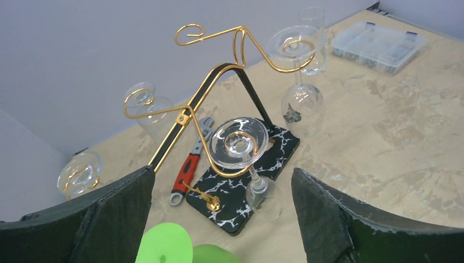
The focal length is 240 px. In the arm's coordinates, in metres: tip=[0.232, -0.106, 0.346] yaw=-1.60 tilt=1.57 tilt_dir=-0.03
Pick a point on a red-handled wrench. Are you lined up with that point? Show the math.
Red-handled wrench: at (186, 175)
Where the gripper would land if it went straight down: below the image
Error right in the image ~ -0.180 m
Error up in the image ~ 0.209 m
Image right, in the arm's axes = (cos(yaw), sin(yaw)) = (cos(-1.60), sin(-1.60)) = (-0.029, -1.000)
Image up, in the arm's axes = (-sin(yaw), cos(yaw)) = (1.000, -0.029)
Move = error right * image right + error up * image up = -0.180 * (-0.029, -1.000) + 0.209 * (1.000, -0.029) = (0.214, 0.174) m
Target = tip + move = (0.232, -0.106) + (0.214, 0.174) = (0.446, 0.068) m
Distance to move = sqrt(0.214**2 + 0.174**2) = 0.276 m
Lined up (within 0.02 m)? 0.276 >= 0.02, so no
